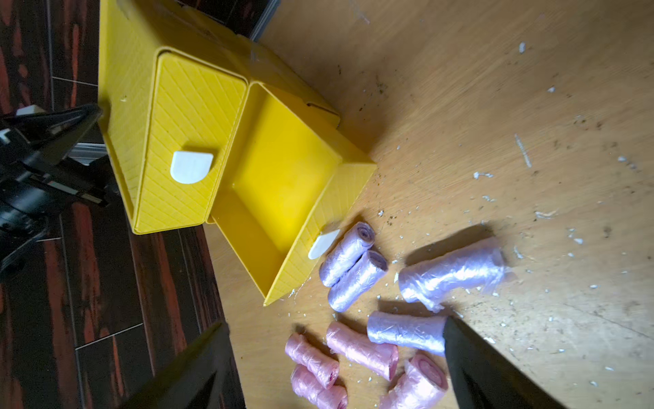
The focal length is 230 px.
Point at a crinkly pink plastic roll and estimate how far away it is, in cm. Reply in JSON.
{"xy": [303, 352], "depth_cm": 38.4}
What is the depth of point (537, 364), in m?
0.219
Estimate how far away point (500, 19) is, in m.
0.219
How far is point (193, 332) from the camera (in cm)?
62.0
